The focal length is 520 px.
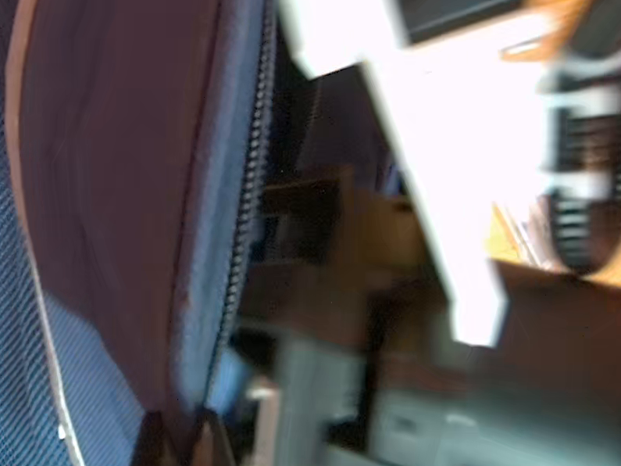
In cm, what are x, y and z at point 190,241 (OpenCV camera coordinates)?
(-2.0, 0.1, 8.7)

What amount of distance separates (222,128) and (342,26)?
3.5cm

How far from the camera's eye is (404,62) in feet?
0.349

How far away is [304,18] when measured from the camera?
0.342 ft

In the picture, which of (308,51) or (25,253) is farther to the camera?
(25,253)

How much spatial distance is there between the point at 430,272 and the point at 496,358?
20 mm

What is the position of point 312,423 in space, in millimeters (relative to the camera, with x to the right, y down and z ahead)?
(-1, 35, 116)

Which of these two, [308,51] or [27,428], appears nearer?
[308,51]

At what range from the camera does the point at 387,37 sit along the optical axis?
0.343 ft

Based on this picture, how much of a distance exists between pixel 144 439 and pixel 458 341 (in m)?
0.071

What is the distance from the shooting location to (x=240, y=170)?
93 mm

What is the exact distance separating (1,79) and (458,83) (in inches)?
5.32

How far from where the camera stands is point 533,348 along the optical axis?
0.441ft

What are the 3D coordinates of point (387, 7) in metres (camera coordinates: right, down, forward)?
(0.014, -0.040, 0.102)

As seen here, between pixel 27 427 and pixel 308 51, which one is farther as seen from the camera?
pixel 27 427

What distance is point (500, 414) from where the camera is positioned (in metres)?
0.131

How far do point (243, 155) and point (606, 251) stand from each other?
9.8cm

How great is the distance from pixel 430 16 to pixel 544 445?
0.282 ft

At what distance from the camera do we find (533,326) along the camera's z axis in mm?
137

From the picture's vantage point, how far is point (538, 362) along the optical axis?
134 mm

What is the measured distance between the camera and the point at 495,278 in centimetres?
14.3
